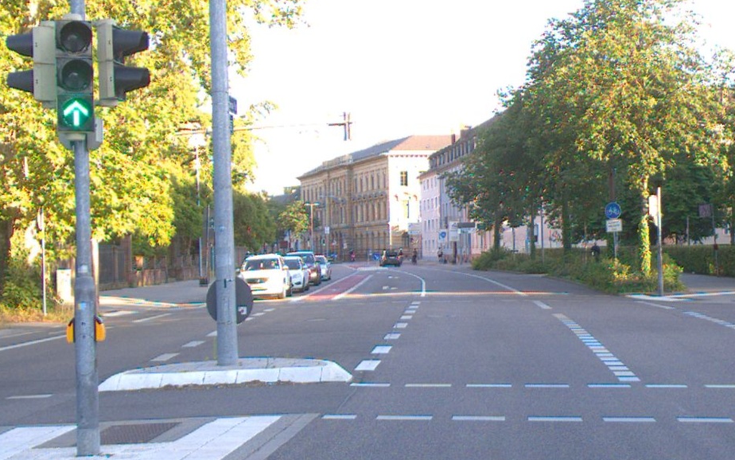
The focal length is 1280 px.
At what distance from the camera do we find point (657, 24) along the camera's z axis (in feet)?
143

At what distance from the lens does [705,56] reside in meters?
41.0

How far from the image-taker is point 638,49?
43.7 meters

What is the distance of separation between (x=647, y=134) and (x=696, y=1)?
4519mm

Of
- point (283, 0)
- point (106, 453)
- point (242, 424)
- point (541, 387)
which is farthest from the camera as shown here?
point (283, 0)

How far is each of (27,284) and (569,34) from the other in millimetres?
23643

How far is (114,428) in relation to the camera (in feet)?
39.3

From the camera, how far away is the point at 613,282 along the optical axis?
45.3m

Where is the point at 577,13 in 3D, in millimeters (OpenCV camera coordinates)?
(8541, -8412, 51778)

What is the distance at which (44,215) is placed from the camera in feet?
122

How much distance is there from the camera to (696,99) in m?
40.9

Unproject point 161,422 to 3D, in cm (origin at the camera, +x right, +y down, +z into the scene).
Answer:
(-190, 171, 1226)

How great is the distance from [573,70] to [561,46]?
7708 mm

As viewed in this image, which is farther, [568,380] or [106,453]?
[568,380]

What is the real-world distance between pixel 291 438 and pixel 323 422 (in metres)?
1.03

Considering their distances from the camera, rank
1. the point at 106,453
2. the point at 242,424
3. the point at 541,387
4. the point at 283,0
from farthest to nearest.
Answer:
1. the point at 283,0
2. the point at 541,387
3. the point at 242,424
4. the point at 106,453

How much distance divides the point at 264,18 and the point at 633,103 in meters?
11.9

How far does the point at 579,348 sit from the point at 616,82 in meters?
21.4

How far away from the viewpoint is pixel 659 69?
40935 mm

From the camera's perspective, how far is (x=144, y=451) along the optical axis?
33.7ft

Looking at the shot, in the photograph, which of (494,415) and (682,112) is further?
(682,112)

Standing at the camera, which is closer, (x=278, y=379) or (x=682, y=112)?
(x=278, y=379)

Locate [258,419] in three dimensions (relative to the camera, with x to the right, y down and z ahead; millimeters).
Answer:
(-990, 1661, 12013)
